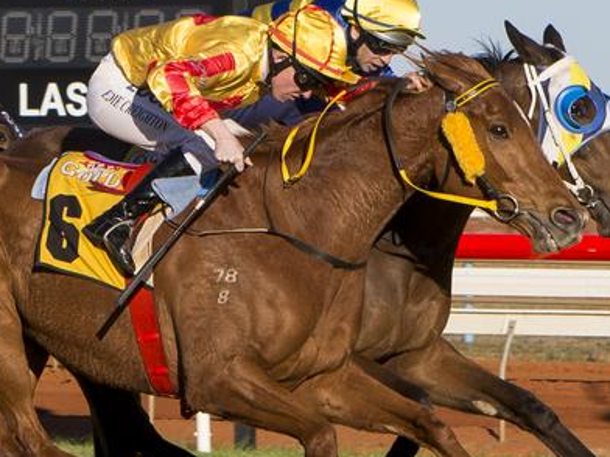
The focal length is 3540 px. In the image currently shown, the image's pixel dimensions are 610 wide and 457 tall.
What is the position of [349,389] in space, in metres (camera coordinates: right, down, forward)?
(0.12, 0.43, 9.39)

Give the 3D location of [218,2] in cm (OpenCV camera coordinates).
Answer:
(-43, -114, 1775)

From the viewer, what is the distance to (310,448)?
8.77 metres

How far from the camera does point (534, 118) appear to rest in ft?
34.7

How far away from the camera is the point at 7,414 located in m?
9.67

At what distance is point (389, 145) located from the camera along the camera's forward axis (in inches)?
362

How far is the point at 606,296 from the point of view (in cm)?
1784

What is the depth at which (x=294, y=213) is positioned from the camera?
30.1 feet

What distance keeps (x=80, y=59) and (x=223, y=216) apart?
9192mm

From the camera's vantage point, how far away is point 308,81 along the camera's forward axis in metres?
9.81

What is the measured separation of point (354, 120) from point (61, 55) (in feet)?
29.8

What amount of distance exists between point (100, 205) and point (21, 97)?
8931 mm

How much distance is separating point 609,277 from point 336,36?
8415 millimetres

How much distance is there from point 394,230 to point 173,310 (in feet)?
5.34

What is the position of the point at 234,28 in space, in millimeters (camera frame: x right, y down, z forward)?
(-192, -542, 9585)

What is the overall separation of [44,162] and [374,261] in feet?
3.41

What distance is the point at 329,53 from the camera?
9.57 meters

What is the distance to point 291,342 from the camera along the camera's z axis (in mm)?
8875
